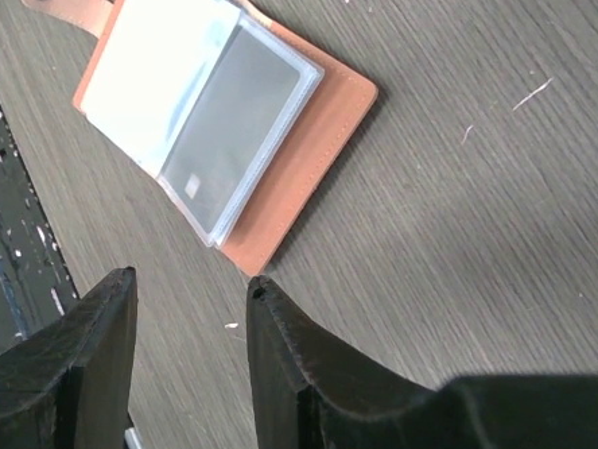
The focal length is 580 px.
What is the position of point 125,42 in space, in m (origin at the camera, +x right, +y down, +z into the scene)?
(-0.093, -0.098, 0.301)

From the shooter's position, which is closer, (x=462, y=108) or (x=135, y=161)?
(x=462, y=108)

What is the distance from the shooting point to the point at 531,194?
23.5cm

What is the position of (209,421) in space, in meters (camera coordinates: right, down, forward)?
(-0.049, 0.106, 0.311)

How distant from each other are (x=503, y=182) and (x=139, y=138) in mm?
178

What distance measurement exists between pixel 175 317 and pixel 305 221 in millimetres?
96

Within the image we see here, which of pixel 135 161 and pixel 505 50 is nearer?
pixel 505 50

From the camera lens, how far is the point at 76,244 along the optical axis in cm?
34.5

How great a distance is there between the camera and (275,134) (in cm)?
24.7

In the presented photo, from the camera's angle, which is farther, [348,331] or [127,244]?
[127,244]

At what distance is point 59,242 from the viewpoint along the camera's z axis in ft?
1.15

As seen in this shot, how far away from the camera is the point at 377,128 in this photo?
25.7 centimetres

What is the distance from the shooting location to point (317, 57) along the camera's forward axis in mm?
251

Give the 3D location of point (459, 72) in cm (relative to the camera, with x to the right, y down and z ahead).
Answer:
(6.2, -6.0, 24.1)

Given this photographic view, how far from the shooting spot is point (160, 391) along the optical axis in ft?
1.06

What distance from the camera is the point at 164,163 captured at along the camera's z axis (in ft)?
0.96

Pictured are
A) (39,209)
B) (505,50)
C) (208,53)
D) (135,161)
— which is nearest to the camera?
(505,50)

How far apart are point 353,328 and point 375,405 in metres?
0.20

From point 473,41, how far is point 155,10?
0.15 metres

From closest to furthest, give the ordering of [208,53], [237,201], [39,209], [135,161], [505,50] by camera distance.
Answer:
[505,50] → [237,201] → [208,53] → [135,161] → [39,209]

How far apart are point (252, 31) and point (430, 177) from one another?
3.95 inches

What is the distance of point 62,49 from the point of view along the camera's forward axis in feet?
1.10
